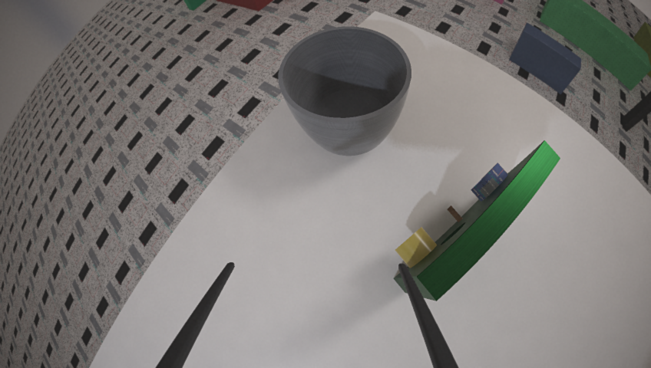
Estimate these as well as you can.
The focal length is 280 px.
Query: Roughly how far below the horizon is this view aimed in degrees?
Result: 69 deg
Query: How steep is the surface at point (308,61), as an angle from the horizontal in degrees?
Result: 85 deg
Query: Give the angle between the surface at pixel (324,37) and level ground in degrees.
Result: 88 deg
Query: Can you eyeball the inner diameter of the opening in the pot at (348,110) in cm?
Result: 12.8 cm
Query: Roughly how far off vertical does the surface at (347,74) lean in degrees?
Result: 13 deg
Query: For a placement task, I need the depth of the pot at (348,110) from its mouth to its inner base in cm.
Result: 9.8 cm
